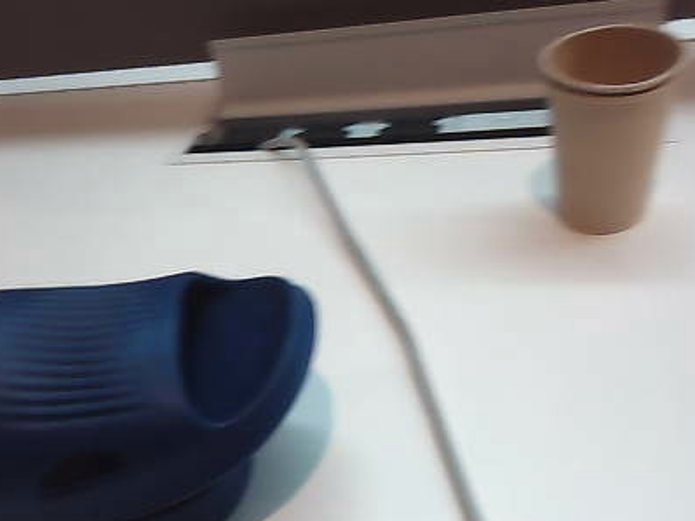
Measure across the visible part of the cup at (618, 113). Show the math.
Physical span ≈ 11.3 cm
Endpoints: (607, 27), (633, 224)
Span in pixels = √((633 − 607)² + (224 − 27)²) = 199 px
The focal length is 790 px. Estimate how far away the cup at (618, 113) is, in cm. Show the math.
Distance = focal length × physical span ÷ span in pixels = 790 × 11.3 ÷ 199 = 44.9 cm
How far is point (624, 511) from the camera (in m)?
0.343
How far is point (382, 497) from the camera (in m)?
0.375
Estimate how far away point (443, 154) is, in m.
0.593
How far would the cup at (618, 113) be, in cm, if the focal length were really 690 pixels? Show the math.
Distance = focal length × physical span ÷ span in pixels = 690 × 11.3 ÷ 199 = 39.2 cm
